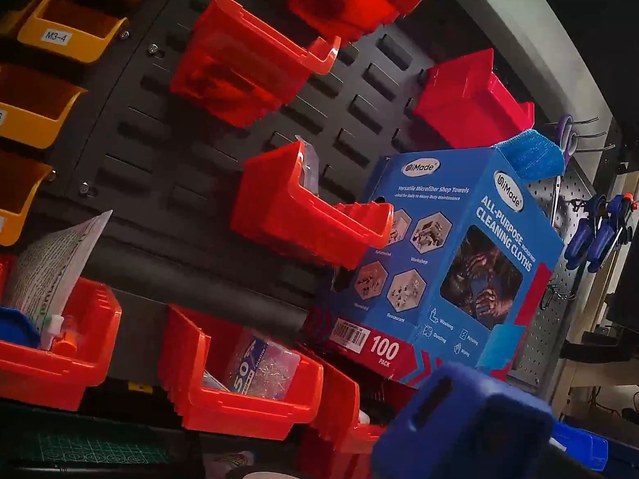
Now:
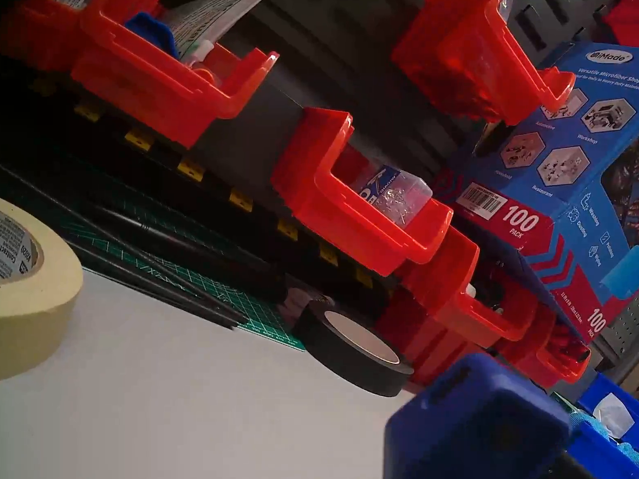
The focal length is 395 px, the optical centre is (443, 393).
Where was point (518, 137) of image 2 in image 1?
[364, 270]
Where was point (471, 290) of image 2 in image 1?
[364, 417]
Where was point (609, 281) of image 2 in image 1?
[484, 362]
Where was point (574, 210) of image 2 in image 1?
[426, 328]
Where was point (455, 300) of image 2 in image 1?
[352, 433]
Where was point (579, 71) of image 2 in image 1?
[399, 190]
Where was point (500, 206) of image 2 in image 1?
[366, 338]
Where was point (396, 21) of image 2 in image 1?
[225, 192]
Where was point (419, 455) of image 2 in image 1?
on the gripper
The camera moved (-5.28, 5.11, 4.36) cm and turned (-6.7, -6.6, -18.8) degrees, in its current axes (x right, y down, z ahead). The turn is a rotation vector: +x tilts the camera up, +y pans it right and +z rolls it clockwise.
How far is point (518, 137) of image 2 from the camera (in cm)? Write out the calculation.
Match in image 1: (364, 270)
Lens distortion: too large to triangulate
Depth by eye ~ 35.2 cm
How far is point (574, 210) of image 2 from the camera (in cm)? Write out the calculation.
Match in image 1: (426, 328)
Lens distortion: too large to triangulate
Depth by eye ~ 30.7 cm
